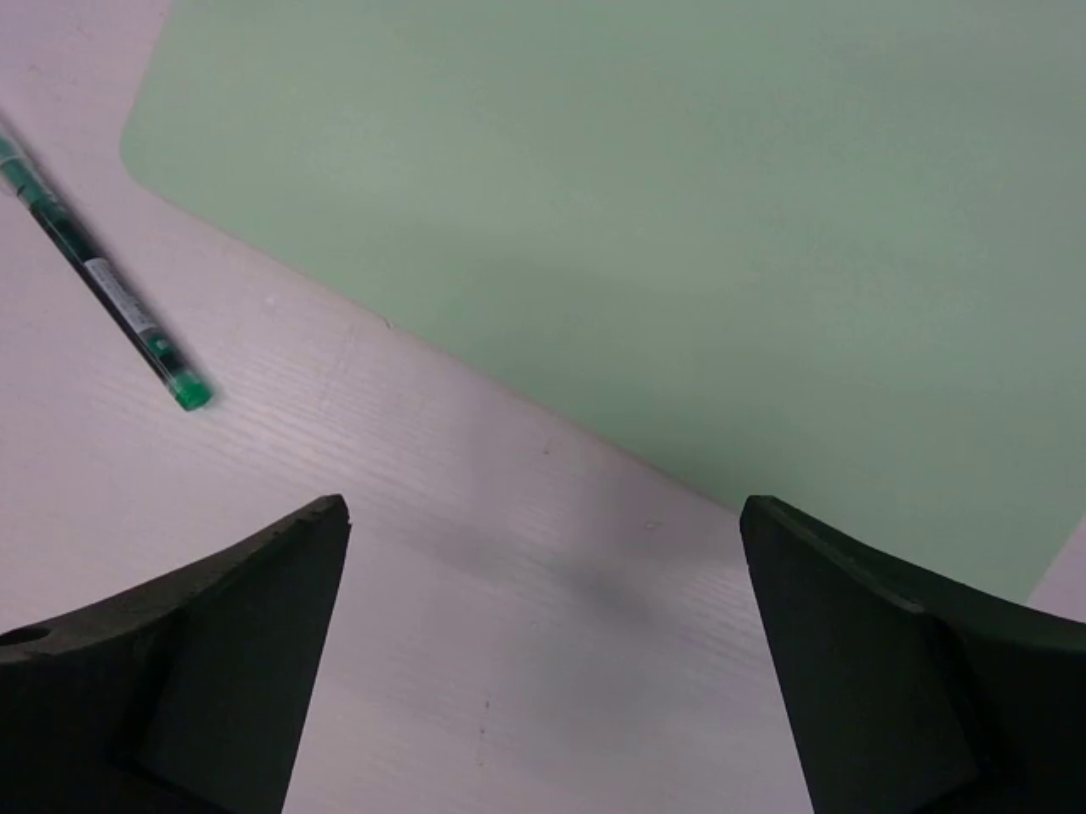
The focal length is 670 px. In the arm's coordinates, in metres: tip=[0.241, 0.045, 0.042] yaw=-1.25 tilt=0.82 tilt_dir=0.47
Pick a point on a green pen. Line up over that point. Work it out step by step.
Green pen: at (21, 177)
Spot straight below the gripper: (573, 481)
Gap right in the picture ~ -0.184 m
Gap up in the picture ~ 0.102 m
Picture right, in the arm's axes = (cos(yaw), sin(yaw)) = (cos(-1.25), sin(-1.25)) = (0.315, -0.949)
Picture up, in the arm's axes = (-sin(yaw), cos(yaw)) = (0.949, 0.315)
Move = gap right * picture right + gap up * picture up = -0.184 * (0.315, -0.949) + 0.102 * (0.949, 0.315) = (0.039, 0.207) m
Target = tip + move = (0.241, 0.045) + (0.039, 0.207) = (0.280, 0.252) m
Distance to move = sqrt(0.039**2 + 0.207**2) = 0.211 m
Lined up before the move (within 0.02 m)? 0.211 >= 0.02, so no
